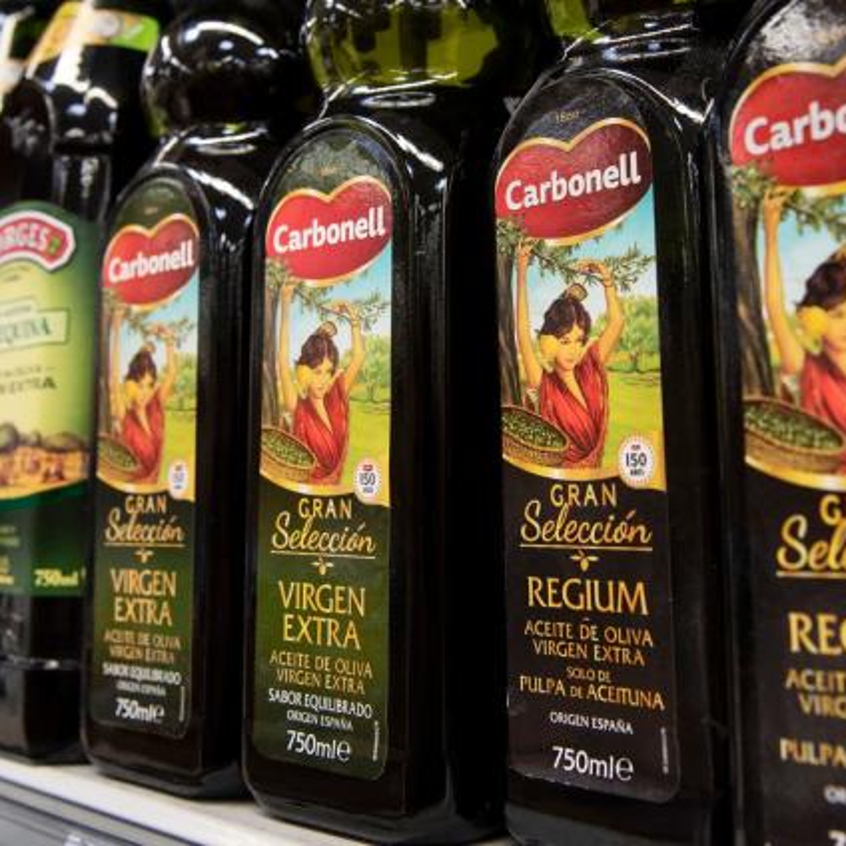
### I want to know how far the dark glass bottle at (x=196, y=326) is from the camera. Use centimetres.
53.2

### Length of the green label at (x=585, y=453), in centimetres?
16.4

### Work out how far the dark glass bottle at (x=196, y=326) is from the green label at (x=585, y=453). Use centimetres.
16.0

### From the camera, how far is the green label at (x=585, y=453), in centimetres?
42.1

